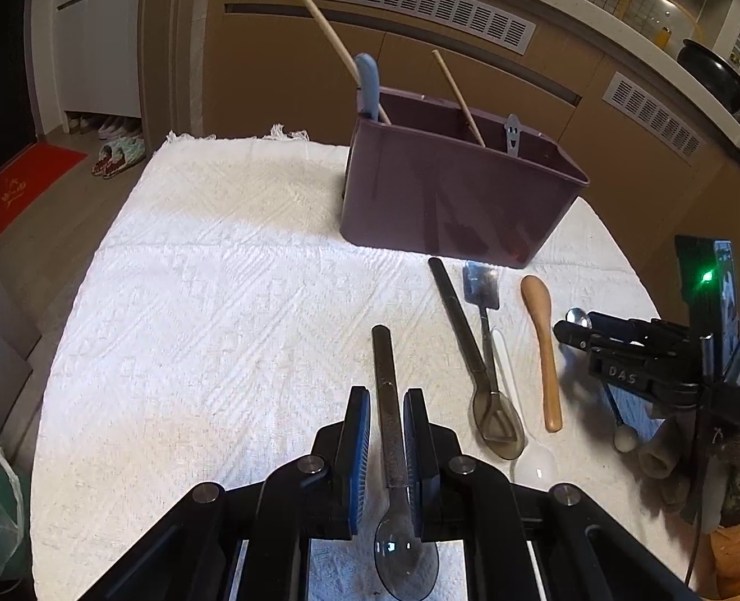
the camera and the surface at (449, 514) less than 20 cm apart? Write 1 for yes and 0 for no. 1
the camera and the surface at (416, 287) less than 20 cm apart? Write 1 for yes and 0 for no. 0
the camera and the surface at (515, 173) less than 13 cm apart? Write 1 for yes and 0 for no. 0
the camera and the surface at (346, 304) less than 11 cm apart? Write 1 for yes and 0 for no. 0
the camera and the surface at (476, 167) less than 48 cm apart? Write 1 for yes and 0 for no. 1
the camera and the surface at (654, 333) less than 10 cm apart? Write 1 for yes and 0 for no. 0
